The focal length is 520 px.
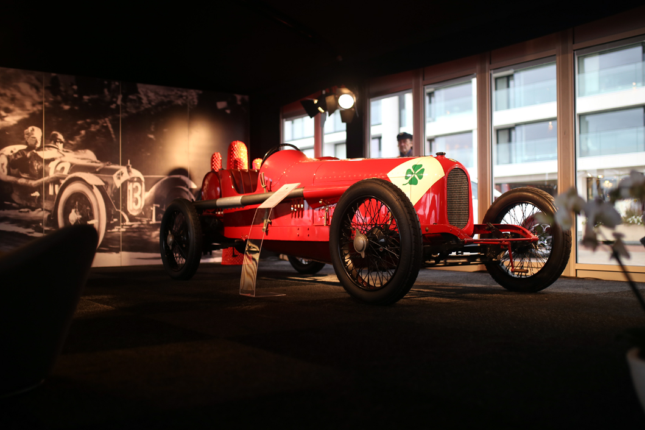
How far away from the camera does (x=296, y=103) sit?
8.39 metres

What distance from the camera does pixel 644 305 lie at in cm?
115

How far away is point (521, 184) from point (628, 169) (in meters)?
1.14

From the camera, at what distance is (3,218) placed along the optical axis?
6928mm

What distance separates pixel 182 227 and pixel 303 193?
1761 millimetres

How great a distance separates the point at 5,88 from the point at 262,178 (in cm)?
462

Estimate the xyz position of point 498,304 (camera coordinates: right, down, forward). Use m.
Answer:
(1.06, 0.54, 3.13)

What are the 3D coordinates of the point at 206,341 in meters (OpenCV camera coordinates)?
(-0.48, 0.53, 2.17)

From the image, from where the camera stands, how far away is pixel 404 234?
2911 millimetres

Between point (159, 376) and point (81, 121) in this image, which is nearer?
point (159, 376)

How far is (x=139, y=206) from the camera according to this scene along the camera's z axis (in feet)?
25.6

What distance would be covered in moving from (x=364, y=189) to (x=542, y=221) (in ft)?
6.57

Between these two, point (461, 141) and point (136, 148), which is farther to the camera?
point (136, 148)

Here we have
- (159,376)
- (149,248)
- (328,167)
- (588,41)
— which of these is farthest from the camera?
(149,248)

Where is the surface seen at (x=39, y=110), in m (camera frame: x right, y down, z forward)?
(-3.86, -1.43, 7.21)

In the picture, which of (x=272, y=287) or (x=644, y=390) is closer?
(x=644, y=390)

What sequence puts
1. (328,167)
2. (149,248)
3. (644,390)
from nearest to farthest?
(644,390) < (328,167) < (149,248)

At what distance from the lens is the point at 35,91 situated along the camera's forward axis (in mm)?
7187

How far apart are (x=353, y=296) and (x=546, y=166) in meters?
3.47

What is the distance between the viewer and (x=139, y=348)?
208 centimetres

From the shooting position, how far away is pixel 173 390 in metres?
1.52

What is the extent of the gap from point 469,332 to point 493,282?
2.38 metres

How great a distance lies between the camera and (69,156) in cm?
737
